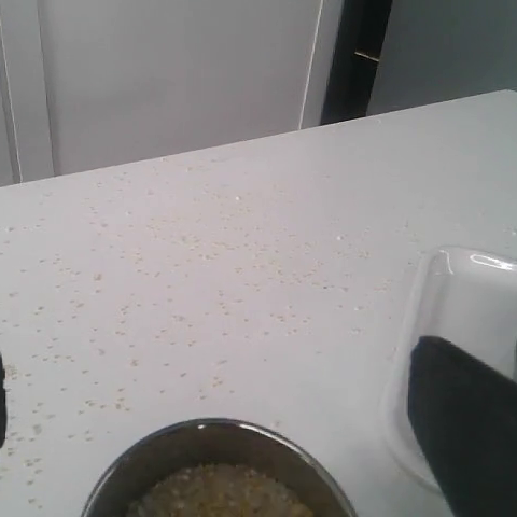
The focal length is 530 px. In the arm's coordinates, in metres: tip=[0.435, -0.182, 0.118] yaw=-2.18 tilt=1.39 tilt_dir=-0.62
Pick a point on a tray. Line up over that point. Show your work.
Tray: pixel (471, 293)
Where the gripper would land: (191, 502)
Error right in the picture ≈ 0.173 m
Error up in the picture ≈ 0.179 m
Picture right, in the arm's axes = (cos(yaw), sin(yaw)) = (cos(-2.18), sin(-2.18)) = (-0.572, -0.820)
Picture up, in the arm's axes = (-sin(yaw), cos(yaw)) = (0.820, -0.572)
Move = error right * picture right + error up * picture up = 0.173 * (-0.572, -0.820) + 0.179 * (0.820, -0.572) = (0.048, -0.244) m
Target = tip + move = (0.435, -0.182) + (0.048, -0.244) = (0.483, -0.426) m
Distance to move = sqrt(0.048^2 + (-0.244)^2) = 0.249 m
Lined up to begin with (within 0.02 m)? 0.249 >= 0.02, so no
